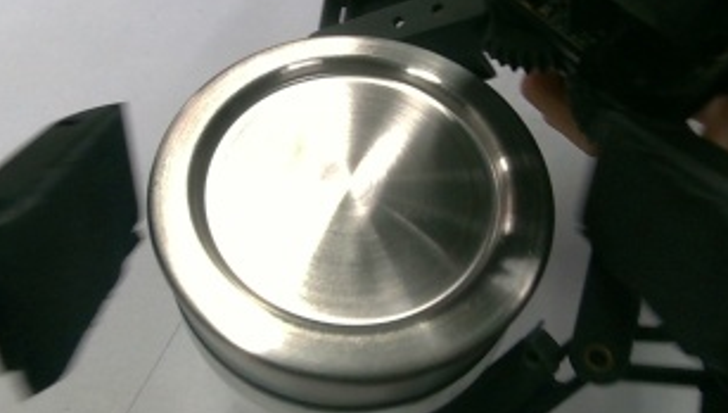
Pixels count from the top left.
> how far between the surface at x=534, y=238 and the surface at x=5, y=302
Give it in cm. Roughly is fine. Return JSON.
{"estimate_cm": 8}
> I'm trying to figure out if the surface at x=364, y=243 or the surface at x=5, y=302 is closer to the camera. Which? Return JSON.
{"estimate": "surface at x=5, y=302"}
> Checking: how far is the surface at x=385, y=388 from my camera right now? Give it in cm. Roughly is fine. Return JSON.
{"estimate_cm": 9}
